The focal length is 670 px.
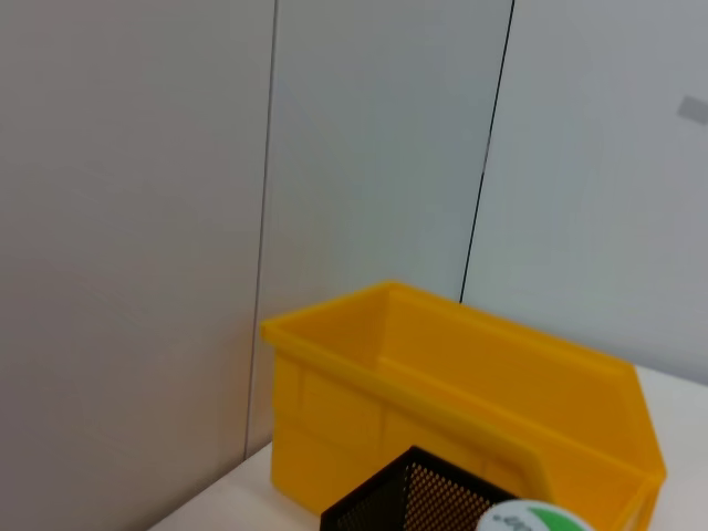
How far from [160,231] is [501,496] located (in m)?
0.22

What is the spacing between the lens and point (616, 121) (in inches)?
27.41

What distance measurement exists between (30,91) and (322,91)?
0.713 feet

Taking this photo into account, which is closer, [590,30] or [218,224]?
[218,224]

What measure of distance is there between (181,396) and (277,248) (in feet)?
0.38

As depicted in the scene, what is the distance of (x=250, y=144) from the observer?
16.11 inches

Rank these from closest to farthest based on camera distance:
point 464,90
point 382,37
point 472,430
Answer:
point 472,430, point 382,37, point 464,90

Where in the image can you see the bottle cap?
[530, 518]

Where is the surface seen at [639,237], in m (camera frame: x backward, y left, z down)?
(-0.712, -0.307, -0.033)

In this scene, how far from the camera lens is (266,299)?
464 millimetres

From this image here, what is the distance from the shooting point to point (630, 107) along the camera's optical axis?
68.8cm

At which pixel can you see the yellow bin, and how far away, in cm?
(466,387), 47.9 cm

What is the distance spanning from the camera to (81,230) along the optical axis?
320mm

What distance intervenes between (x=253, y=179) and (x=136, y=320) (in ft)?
0.38

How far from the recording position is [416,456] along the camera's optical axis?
0.32m

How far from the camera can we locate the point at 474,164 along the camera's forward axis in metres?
0.75

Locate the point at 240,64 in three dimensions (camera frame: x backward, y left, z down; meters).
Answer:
(-0.384, 0.060, -0.116)

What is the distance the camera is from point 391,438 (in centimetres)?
37.2

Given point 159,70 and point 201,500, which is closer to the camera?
point 159,70
